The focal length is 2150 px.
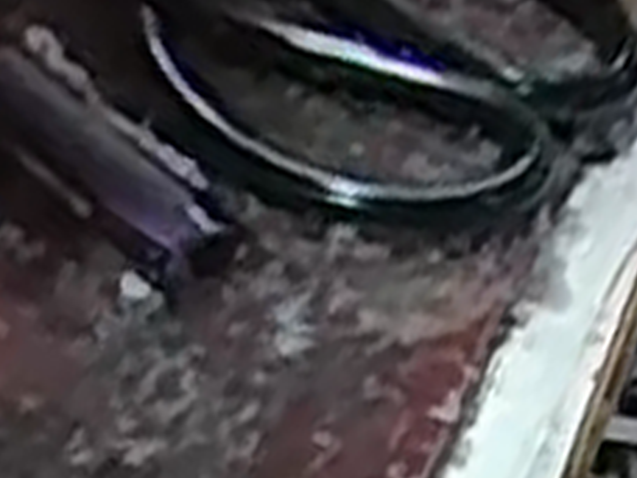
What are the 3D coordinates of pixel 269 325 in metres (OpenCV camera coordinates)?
(-0.010, 0.018, 0.443)

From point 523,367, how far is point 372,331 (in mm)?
33

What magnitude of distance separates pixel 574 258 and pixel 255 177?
0.07 metres

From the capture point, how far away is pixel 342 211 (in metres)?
0.46

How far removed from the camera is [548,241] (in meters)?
0.47

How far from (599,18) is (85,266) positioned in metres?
0.16

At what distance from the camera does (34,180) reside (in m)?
0.46

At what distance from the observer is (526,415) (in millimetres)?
444

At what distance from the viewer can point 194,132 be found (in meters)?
0.48

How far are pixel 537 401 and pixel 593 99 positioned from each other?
79 millimetres

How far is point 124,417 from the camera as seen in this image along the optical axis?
421mm

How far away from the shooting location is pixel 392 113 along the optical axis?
490 mm

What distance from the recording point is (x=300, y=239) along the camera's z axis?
0.46 meters

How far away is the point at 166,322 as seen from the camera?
1.445 feet

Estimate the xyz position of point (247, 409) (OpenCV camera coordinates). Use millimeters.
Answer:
(-14, 34, 426)

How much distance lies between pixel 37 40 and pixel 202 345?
10.0 centimetres

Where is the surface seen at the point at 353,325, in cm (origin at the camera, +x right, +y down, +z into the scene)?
(0.7, 1.8, 44.6)

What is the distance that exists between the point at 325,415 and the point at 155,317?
4.3 centimetres
